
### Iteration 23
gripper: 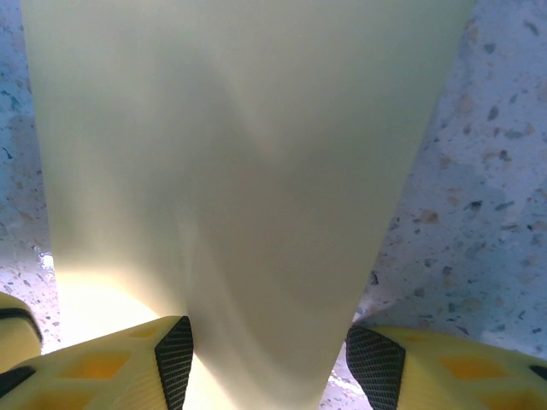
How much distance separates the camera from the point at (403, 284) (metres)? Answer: 0.079m
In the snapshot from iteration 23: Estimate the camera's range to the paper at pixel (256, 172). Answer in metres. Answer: 0.074m

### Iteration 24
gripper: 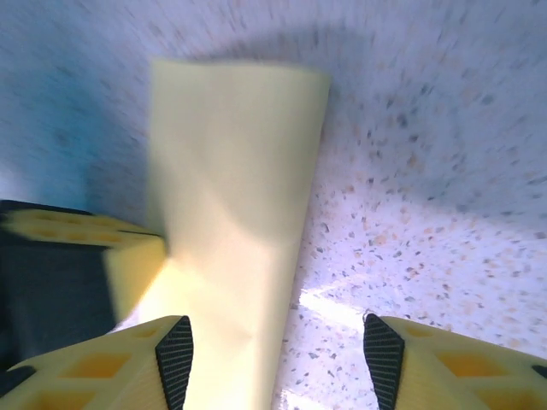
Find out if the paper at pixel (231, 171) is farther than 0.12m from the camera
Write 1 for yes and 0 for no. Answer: 1
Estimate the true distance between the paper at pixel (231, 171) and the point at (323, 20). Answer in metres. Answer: 0.071m
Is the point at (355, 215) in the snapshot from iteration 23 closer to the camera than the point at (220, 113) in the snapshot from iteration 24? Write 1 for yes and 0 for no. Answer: 1
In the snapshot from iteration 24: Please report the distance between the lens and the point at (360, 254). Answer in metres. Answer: 0.142m
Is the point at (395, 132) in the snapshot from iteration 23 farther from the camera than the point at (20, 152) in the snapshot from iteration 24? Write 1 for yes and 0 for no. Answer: 0
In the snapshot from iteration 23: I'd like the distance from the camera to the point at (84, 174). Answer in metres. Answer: 0.087m
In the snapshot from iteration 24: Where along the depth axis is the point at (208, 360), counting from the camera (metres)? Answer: 0.181m
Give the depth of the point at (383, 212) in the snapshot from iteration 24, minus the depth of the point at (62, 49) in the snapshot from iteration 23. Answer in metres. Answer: 0.060m
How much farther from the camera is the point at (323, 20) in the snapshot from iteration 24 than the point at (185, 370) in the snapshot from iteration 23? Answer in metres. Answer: 0.035m
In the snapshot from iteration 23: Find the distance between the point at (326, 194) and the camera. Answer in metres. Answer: 0.072m
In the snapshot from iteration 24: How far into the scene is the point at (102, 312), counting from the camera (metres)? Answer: 0.134m
